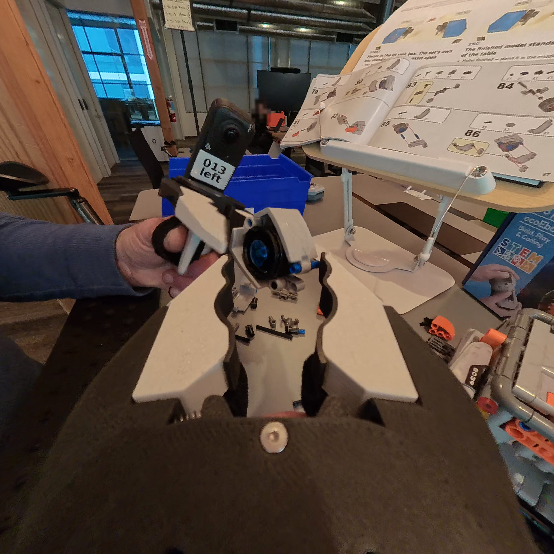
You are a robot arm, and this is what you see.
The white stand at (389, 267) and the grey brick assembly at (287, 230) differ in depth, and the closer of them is the grey brick assembly.
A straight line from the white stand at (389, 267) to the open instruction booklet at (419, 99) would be 8.8 inches long.
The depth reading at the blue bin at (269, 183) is 17.3 inches.
